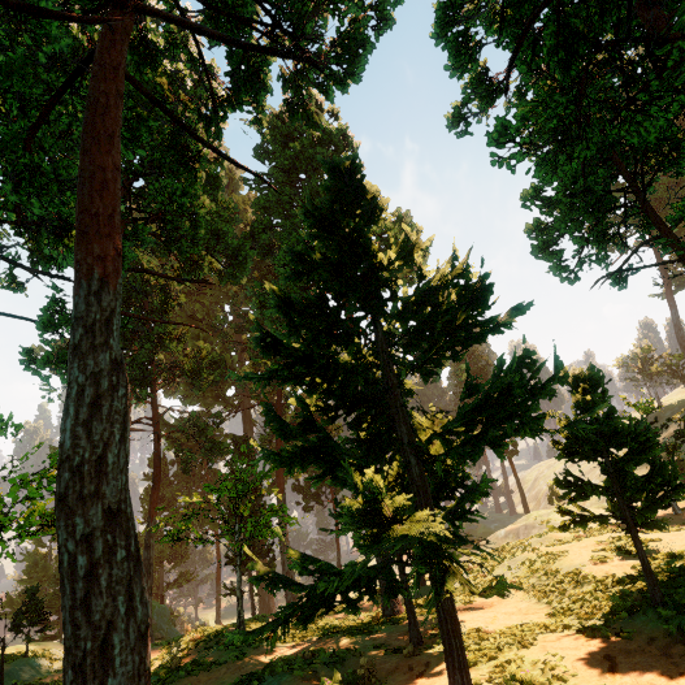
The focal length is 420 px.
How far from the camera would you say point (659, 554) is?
46.7ft

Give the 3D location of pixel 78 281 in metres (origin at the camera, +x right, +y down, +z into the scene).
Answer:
(-4.19, -0.96, 6.72)

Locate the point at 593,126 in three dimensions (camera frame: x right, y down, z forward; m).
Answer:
(6.86, -5.88, 11.33)

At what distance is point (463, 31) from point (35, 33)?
318 inches

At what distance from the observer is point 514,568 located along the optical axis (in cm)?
1924

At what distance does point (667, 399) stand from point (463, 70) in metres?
78.6

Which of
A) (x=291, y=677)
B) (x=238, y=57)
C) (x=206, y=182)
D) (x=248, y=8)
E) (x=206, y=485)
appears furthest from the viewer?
(x=206, y=182)

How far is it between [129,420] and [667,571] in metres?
16.1

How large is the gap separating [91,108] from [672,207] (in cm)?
1838

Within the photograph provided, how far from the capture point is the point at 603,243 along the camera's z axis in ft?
66.0

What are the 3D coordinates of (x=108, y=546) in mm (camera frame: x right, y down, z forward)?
(-2875, 2517, 5133)

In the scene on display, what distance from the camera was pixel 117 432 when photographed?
5.79 metres

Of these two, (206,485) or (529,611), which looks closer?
(529,611)

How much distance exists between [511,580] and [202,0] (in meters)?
24.7

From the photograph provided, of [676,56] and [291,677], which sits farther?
[291,677]

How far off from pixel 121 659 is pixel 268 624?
7.83ft

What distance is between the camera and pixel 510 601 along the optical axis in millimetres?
16515

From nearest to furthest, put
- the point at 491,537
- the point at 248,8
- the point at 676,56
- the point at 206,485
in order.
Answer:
the point at 676,56
the point at 248,8
the point at 206,485
the point at 491,537

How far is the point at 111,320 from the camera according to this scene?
656 centimetres

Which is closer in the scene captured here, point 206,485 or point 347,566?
point 347,566

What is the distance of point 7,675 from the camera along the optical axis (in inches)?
826

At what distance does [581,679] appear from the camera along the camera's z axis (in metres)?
8.33

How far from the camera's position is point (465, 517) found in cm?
547
